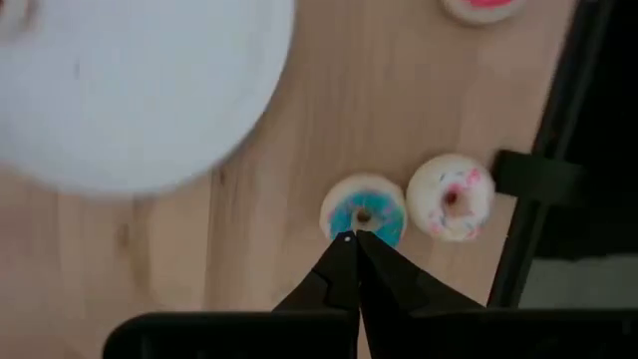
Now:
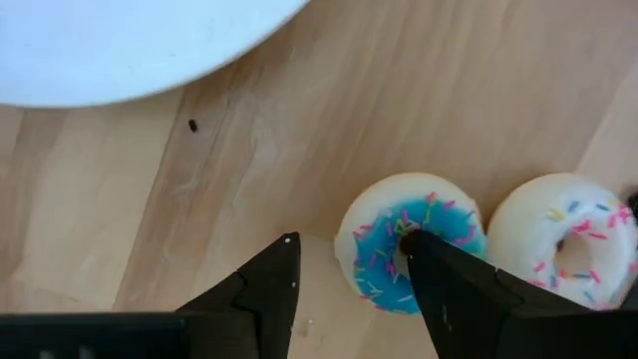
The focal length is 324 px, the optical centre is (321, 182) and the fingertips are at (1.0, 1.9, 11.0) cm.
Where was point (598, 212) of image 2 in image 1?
[458, 178]
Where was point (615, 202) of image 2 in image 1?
[470, 169]
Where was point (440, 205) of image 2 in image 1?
[371, 194]
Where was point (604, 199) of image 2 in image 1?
[462, 169]
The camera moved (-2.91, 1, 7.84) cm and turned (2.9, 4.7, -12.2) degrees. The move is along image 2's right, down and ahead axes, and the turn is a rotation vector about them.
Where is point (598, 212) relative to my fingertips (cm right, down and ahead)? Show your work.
In image 1: (458, 178)
Lens distortion: small
Corrected for the turn = (458, 178) rotated by (-2.9, -4.7, 12.2) degrees = (424, 220)
Parallax in x = 424 - 598 = -174 px
Pixels from centre = 424 - 321 = 103 px
Depth = (focal length * move right - pixels from centre * move ahead) / parallax = (324 * (-2.91) - 103 * 7.84) / (-174) = (-942.84 - 807.52) / (-174) = -1750.36 / (-174) = 10.1 cm
Right of the camera ≈ 8.8 cm
Down from the camera ≈ 1.0 cm
Offset = (right, down, depth) - fingertips = (8.8, 1.0, 10.1) - (1.0, 1.9, 11.0) = (7.8, -0.9, -0.9) cm
Would closing now pinch that exact spot? no
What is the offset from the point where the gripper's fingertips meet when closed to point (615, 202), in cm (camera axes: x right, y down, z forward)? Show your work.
In image 1: (470, 169)
Lens distortion: small
Corrected for the turn = (470, 169) rotated by (-2.9, -4.7, 12.2) degrees = (437, 213)
Parallax in x = 437 - 615 = -178 px
Pixels from centre = 437 - 321 = 116 px
Depth = (focal length * move right - pixels from centre * move ahead) / parallax = (324 * (-2.91) - 116 * 7.84) / (-178) = (-942.84 - 909.44) / (-178) = -1852.28 / (-178) = 10.4 cm
Right of the camera ≈ 9.6 cm
Down from the camera ≈ 0.7 cm
Offset = (right, down, depth) - fingertips = (9.6, 0.7, 10.4) - (1.0, 1.9, 11.0) = (8.6, -1.2, -0.6) cm
Would closing now pinch that exact spot? no
